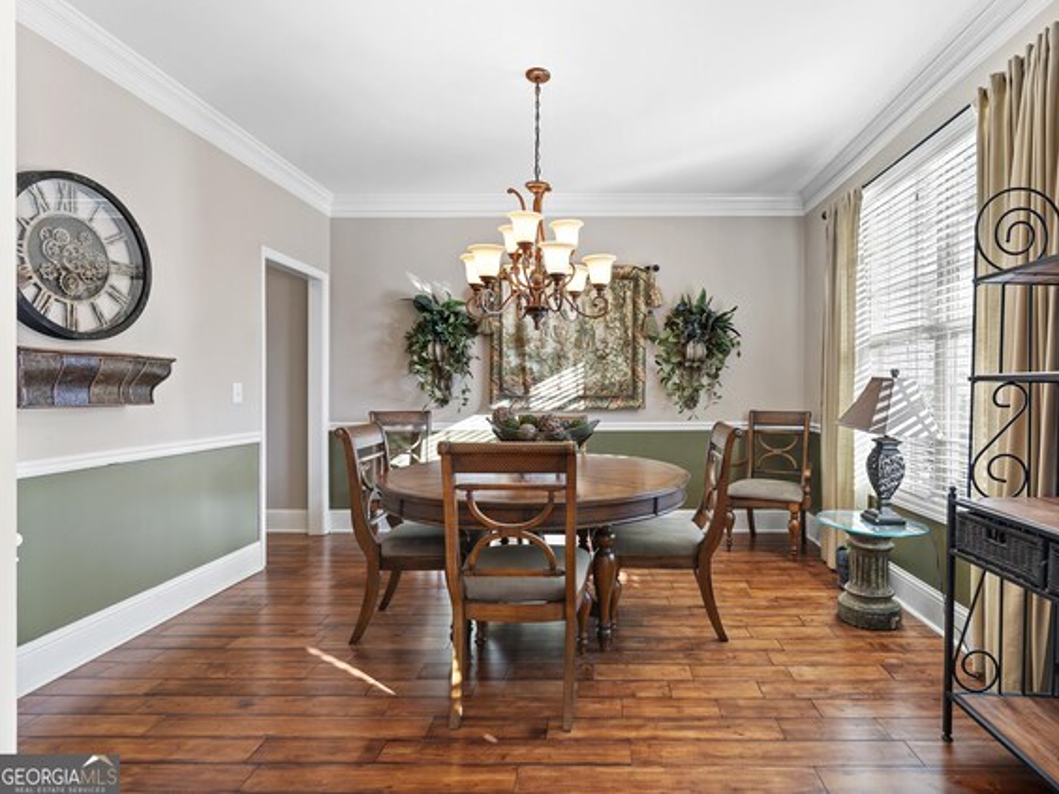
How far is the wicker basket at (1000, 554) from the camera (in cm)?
173.3
